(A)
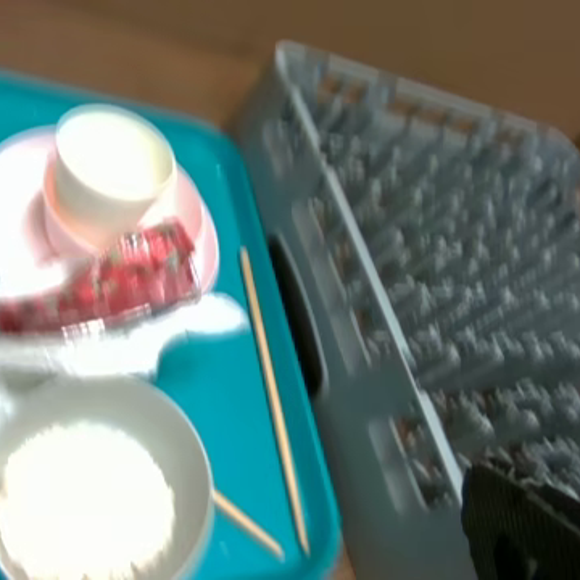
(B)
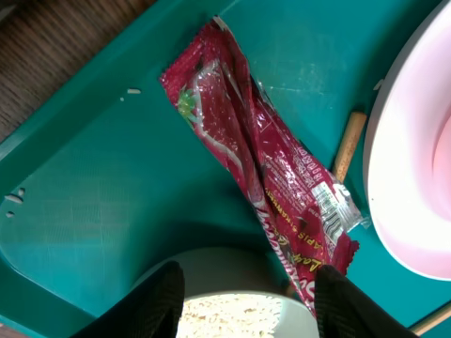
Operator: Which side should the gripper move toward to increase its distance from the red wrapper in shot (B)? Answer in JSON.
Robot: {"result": "left"}
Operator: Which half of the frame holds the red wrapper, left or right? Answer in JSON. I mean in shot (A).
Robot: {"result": "left"}
